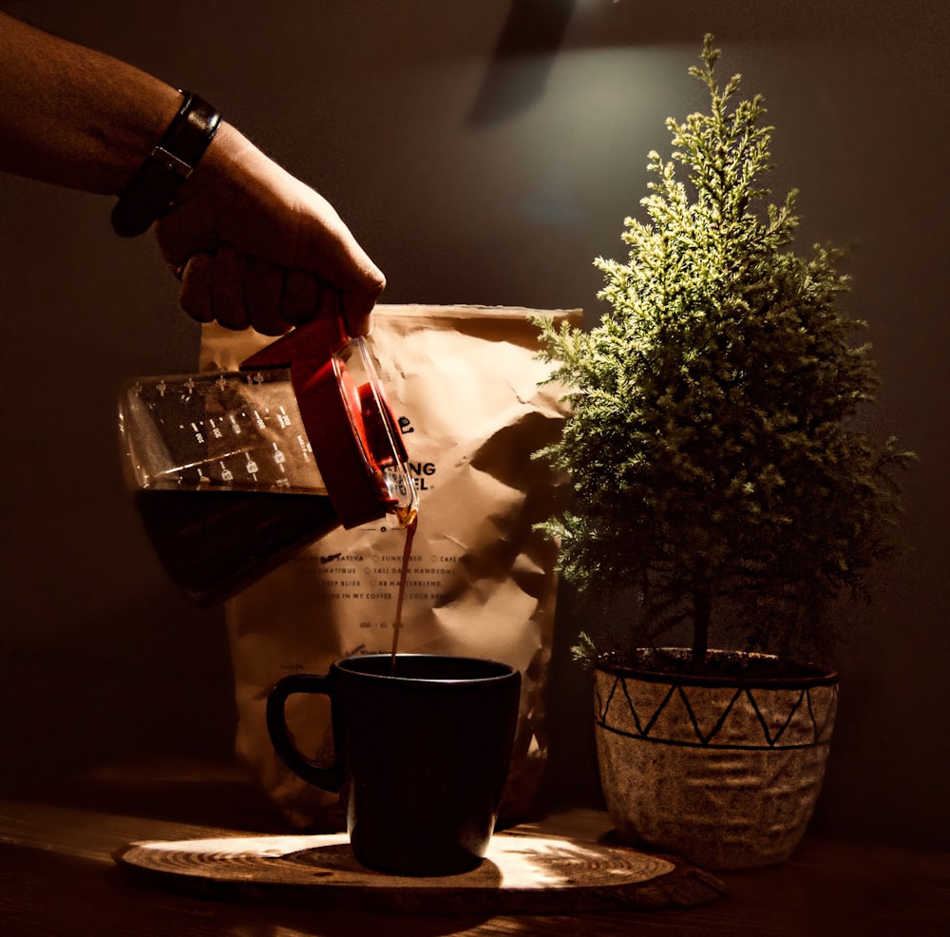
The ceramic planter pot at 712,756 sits 70 cm from the camera.
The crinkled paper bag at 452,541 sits 78 cm from the camera.
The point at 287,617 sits 78 cm from the camera.
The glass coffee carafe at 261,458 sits 67 cm from the camera.
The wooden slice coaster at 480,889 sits 65 cm from the camera.
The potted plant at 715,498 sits 71 cm from the camera.
